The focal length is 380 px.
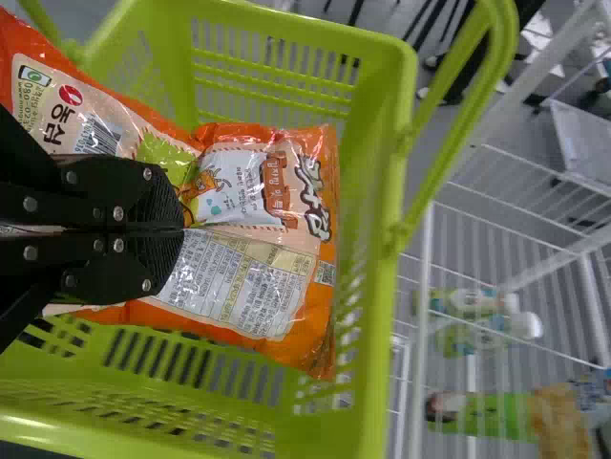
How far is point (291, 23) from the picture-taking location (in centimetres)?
29.9

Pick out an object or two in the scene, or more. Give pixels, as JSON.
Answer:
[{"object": "green basket", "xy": [373, 362]}, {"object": "orange bag", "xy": [239, 257]}]

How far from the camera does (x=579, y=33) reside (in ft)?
1.098

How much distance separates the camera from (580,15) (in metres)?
0.329

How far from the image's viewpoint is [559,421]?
0.370 m

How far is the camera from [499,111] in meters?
0.411
